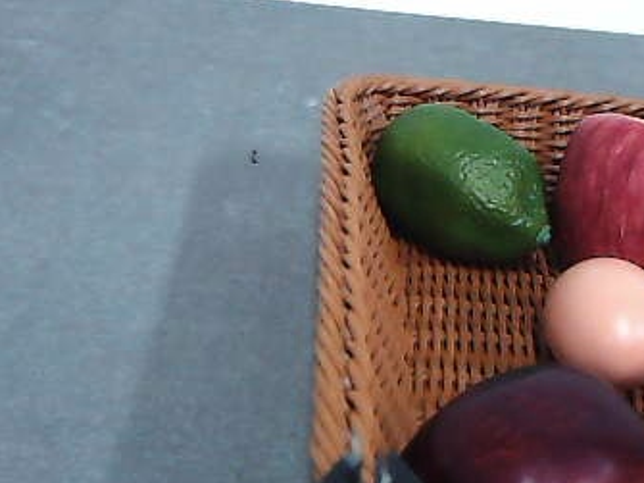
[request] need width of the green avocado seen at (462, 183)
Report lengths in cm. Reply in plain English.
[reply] Probably around 5.8cm.
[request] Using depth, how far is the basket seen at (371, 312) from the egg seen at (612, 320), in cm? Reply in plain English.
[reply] About 8.3cm, straight-line.
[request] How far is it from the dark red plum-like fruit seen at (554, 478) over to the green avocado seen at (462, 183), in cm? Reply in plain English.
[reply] Roughly 17.1cm in a straight line.
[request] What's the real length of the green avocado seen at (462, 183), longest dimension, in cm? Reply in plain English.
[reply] It measures roughly 8.2cm.
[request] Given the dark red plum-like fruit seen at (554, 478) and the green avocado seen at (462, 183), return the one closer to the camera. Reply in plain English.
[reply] The dark red plum-like fruit is closest.
